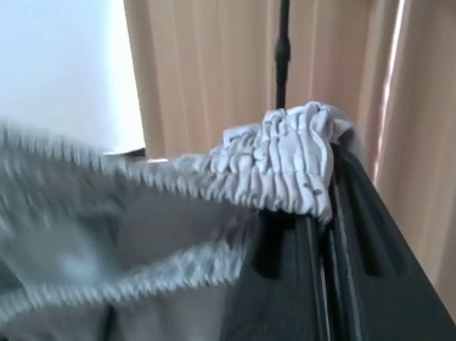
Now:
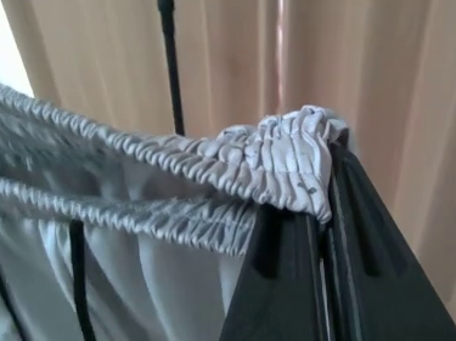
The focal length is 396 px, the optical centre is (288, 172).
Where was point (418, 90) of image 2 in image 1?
out of view
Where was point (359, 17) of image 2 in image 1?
out of view
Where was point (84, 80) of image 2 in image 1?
[190, 117]
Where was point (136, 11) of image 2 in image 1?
[247, 60]
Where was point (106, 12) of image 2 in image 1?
[219, 60]
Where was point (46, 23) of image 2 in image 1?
[164, 66]
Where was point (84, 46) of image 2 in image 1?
[195, 88]
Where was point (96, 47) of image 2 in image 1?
[206, 89]
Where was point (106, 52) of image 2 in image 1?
[214, 94]
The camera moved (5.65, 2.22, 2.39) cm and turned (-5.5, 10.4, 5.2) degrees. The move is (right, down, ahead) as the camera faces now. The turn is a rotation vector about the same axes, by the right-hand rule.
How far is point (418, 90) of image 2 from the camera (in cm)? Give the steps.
Same point in image 1: out of view, so can't triangulate
Estimated depth ~ 74.4 cm
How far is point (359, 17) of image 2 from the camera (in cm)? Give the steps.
Same point in image 1: out of view, so can't triangulate
Estimated depth ~ 71.8 cm
